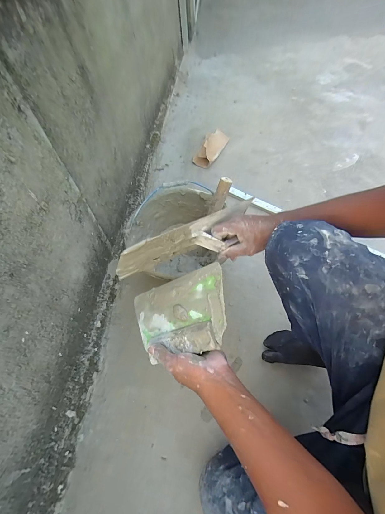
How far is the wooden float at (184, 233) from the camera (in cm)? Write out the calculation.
Edge pixels: (118, 261), (244, 212)
Actual size ≈ 24.0 cm
Size in the image = √((244 - 118)² + (261 - 212)²) = 135 px
Focal length ≈ 240 px
Depth = focal length × actual size / size in the image = 240 × 24.0 / 135 = 42.7 cm
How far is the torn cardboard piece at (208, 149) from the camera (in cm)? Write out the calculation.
Edge pixels: (221, 131), (198, 166)
Actual size ≈ 18.4 cm
Size in the image = √((221 - 198)² + (166 - 131)²) = 42 px
Depth = focal length × actual size / size in the image = 240 × 18.4 / 42 = 105.1 cm
